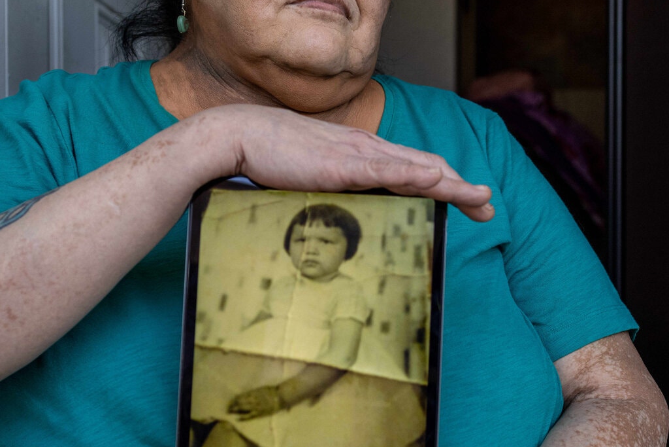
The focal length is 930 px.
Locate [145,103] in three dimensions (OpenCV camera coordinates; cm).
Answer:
(-22, -14, 113)

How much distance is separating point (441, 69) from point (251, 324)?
3009 mm

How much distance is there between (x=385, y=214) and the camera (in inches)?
32.9

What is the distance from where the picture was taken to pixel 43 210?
0.87m

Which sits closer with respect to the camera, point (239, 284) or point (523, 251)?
point (239, 284)

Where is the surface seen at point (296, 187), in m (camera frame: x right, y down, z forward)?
(-0.03, -0.03, 0.85)

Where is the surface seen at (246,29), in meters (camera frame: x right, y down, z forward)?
(-0.10, -0.23, 1.10)

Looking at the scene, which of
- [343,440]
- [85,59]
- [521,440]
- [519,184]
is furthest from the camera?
[85,59]

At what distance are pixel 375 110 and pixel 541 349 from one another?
379 millimetres

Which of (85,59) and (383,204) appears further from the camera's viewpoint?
(85,59)

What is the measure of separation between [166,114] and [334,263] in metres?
0.38

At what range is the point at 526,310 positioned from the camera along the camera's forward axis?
43.9 inches

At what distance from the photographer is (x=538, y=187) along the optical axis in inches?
46.2

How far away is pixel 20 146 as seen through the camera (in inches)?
40.7

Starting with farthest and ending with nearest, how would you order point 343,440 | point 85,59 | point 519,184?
point 85,59, point 519,184, point 343,440

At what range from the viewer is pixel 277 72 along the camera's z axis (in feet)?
3.69

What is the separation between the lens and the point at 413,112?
1.22 m

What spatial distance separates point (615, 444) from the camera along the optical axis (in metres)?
0.98

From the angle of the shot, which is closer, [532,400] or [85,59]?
[532,400]

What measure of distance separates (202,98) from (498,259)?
42 centimetres

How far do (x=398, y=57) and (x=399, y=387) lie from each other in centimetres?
302

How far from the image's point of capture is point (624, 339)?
1124 mm

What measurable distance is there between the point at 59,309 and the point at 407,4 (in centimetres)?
305
